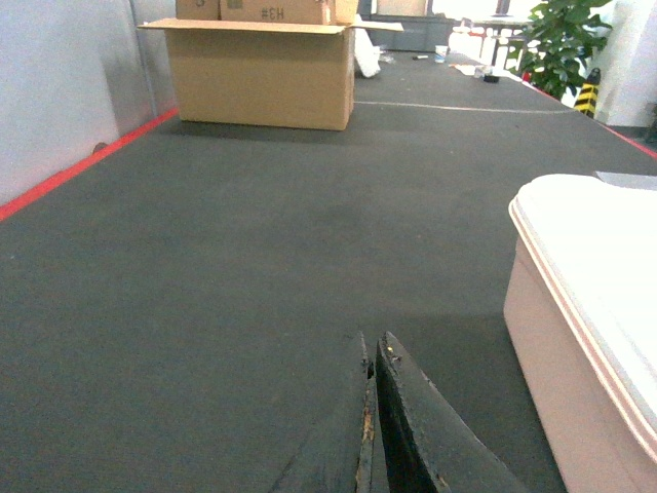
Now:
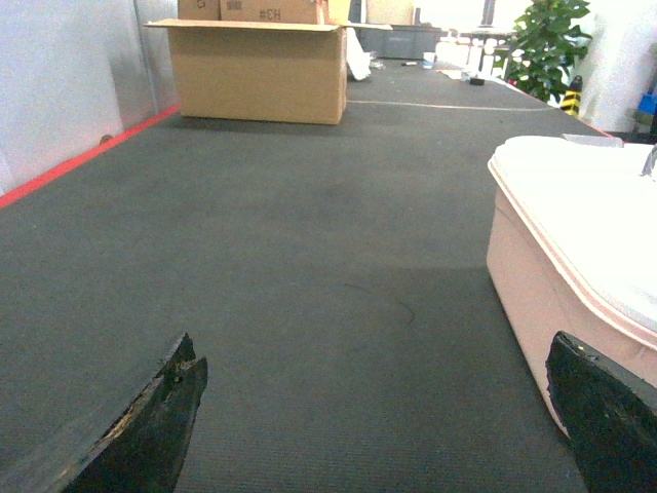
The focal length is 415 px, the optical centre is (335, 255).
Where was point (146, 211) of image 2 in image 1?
[134, 237]
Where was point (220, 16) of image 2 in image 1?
[219, 16]
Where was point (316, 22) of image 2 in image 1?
[322, 22]
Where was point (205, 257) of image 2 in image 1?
[193, 297]
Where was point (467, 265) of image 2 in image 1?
[481, 311]
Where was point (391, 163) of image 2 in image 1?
[399, 178]
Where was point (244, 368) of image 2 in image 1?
[227, 449]
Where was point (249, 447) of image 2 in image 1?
out of view
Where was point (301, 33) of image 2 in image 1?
[305, 36]
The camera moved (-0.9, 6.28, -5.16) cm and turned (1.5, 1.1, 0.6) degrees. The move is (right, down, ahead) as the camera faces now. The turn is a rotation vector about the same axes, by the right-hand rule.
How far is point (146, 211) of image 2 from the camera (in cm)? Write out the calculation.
In image 1: (134, 237)
Lens distortion: small
With the camera's turn undone = (134, 237) rotated by (-1.5, -1.1, -0.6) degrees = (124, 250)
Shift in y = 250 − 211 = 39 px
Pixels from centre = 250 − 255 = -5 px
Depth = (focal length × move down − pixels from centre × move ahead) ÷ shift = (415 × 6.28 − (-5) × (-5.16)) ÷ 39 = (2606.2 − 25.8) ÷ 39 = 2580.4 ÷ 39 = 66.2 cm
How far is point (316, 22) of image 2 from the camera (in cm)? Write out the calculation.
In image 1: (322, 22)
Lens distortion: small
With the camera's turn undone = (322, 22) rotated by (-1.5, -1.1, -0.6) degrees = (312, 36)
Shift in y = 36 − 22 = 14 px
Pixels from centre = 36 − 255 = -219 px
Depth = (focal length × move down − pixels from centre × move ahead) ÷ shift = (415 × 6.28 − (-219) × (-5.16)) ÷ 14 = (2606.2 − 1130.04) ÷ 14 = 1476.16 ÷ 14 = 105.4 cm
